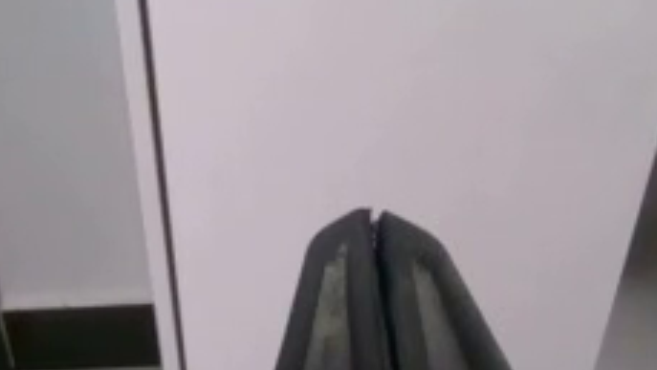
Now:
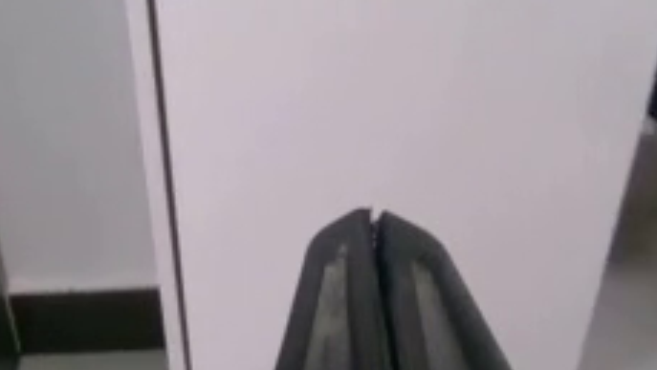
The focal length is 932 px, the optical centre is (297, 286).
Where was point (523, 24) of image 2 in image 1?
[535, 40]
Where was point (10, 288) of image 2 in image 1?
[2, 304]
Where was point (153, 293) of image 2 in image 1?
[148, 309]
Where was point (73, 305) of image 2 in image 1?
[67, 321]
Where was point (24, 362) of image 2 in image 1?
out of view
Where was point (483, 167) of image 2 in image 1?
[492, 188]
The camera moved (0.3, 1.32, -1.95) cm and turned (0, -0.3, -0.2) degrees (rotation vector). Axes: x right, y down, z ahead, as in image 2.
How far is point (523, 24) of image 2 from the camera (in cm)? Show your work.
In image 1: (535, 40)
Lens distortion: small
Without the rotation = (535, 40) rotated by (0, 0.3, 0.2) degrees = (541, 41)
Disparity in x = 541 - 523 = 18 px
Pixels from centre = 541 - 297 = 244 px
Depth = (focal length * move right - pixels from centre * move ahead) / disparity = (932 * 0.3 - 244 * (-1.95)) / 18 = (279.6 - (-475.8)) / 18 = 755.4 / 18 = 42.0 cm
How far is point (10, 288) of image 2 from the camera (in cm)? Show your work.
In image 1: (2, 304)
Lens distortion: small
Without the rotation = (2, 304) rotated by (0, 0.3, 0.2) degrees = (7, 303)
Disparity in y = 303 - 288 = 15 px
Pixels from centre = 303 - 286 = 17 px
Depth = (focal length * move down - pixels from centre * move ahead) / disparity = (932 * 1.32 - 17 * (-1.95)) / 15 = (1230.24 - (-33.15)) / 15 = 1263.39 / 15 = 84.2 cm
